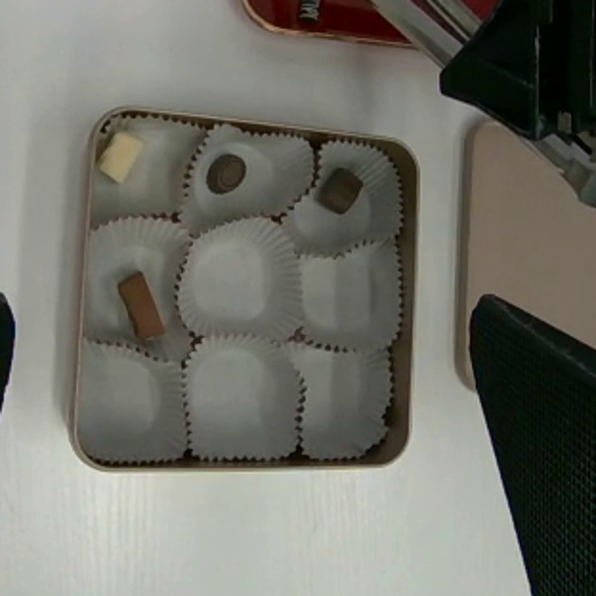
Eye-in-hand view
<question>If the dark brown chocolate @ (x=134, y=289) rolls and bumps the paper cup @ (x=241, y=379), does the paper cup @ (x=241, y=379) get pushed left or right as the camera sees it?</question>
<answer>right</answer>
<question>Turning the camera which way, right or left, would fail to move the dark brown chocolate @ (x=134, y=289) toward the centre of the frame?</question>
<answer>right</answer>
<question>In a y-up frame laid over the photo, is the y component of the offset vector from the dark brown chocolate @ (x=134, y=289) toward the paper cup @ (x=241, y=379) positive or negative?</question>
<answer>negative</answer>
